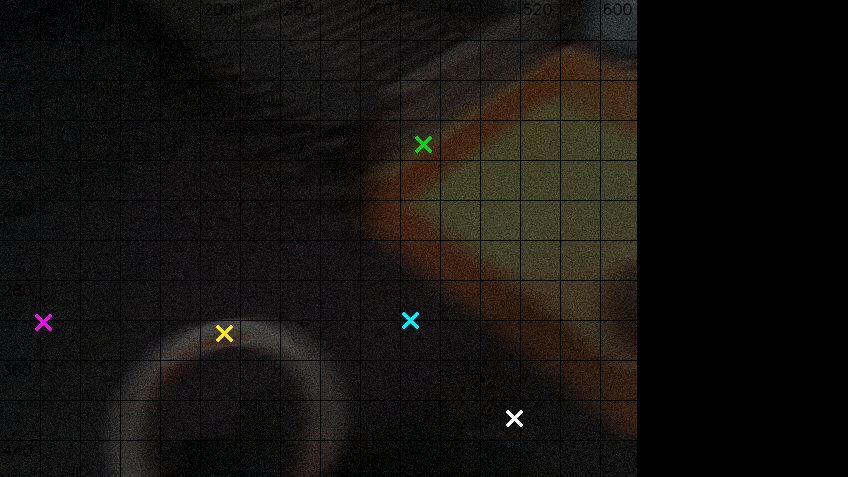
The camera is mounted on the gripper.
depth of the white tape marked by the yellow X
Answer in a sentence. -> The white tape marked by the yellow X appears at a camera distance of 222mm.
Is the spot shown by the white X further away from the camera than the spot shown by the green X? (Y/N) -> N
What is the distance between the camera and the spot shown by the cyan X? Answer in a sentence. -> Seen from the camera, the spot shown by the cyan X lies at a depth of 234mm.
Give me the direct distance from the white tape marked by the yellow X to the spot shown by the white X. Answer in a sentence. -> Measured point to point, the white tape marked by the yellow X and the spot shown by the white X are 137mm apart.
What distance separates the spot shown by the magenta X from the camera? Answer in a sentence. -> The z-distance from the camera to the spot shown by the magenta X is 237mm.
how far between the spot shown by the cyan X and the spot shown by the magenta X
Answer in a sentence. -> Measured point to point, the spot shown by the cyan X and the spot shown by the magenta X are 185mm apart.
